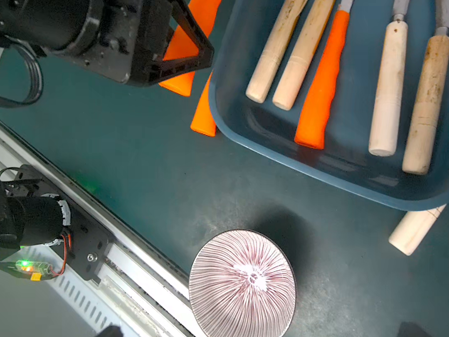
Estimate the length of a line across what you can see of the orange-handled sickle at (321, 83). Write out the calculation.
True size ≈ 14.7 cm
Opposite edges: (308, 146), (337, 12)
Apparent size = √((337 - 308)² + (146 - 12)²) = 137 px
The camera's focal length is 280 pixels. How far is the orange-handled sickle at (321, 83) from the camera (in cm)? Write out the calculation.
Distance = focal length · true size / apparent size = 280 · 14.7 / 137 = 30.0 cm
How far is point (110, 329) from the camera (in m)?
0.093
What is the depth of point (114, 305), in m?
0.385
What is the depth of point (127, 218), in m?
0.390
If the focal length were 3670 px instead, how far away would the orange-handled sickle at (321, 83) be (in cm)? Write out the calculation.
Distance = focal length · true size / apparent size = 3670 · 14.7 / 137 = 393.8 cm
